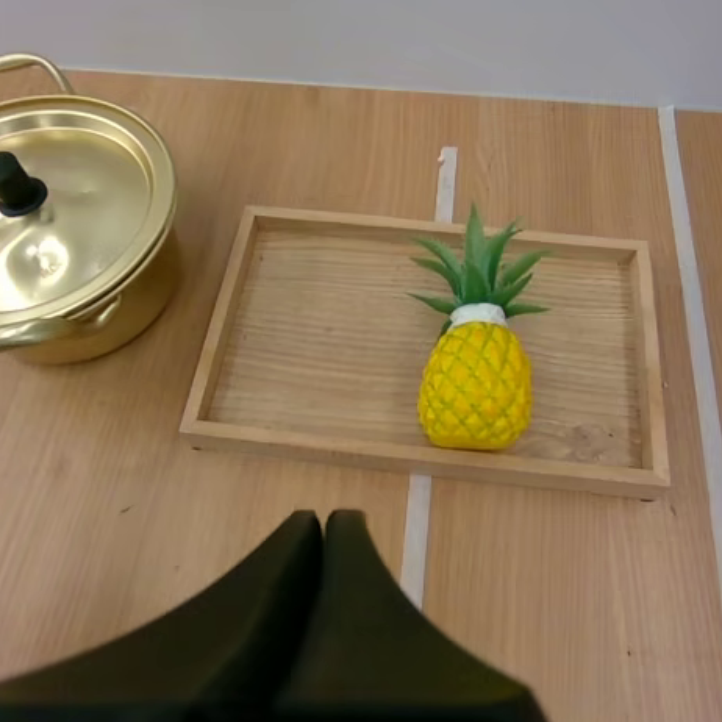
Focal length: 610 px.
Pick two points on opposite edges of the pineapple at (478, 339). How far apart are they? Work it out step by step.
Actual span: about 13.2 cm
Endpoints: (475, 208), (482, 449)
Span in the image = sqrt((482 - 475)^2 + (449 - 208)^2) = 241 px
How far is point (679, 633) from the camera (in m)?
0.301
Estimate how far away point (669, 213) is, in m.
0.419
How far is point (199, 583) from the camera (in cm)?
31.5
